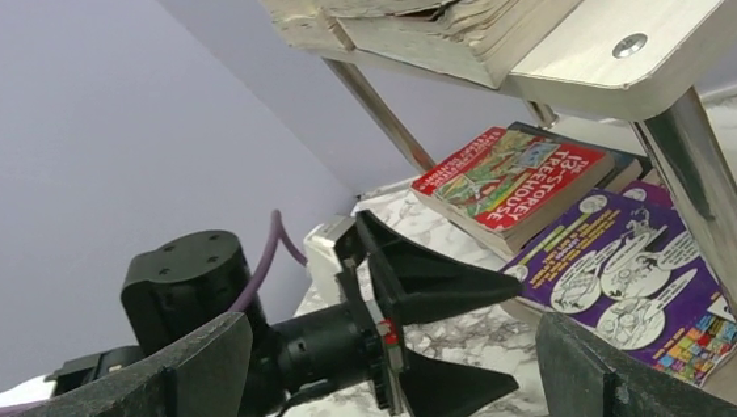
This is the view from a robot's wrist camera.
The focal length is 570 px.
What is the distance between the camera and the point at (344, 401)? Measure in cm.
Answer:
72.3cm
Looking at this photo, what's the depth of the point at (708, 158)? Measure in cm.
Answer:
20.2cm
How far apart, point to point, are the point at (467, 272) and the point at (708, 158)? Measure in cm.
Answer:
17.1cm
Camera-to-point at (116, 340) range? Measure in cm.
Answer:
81.5cm
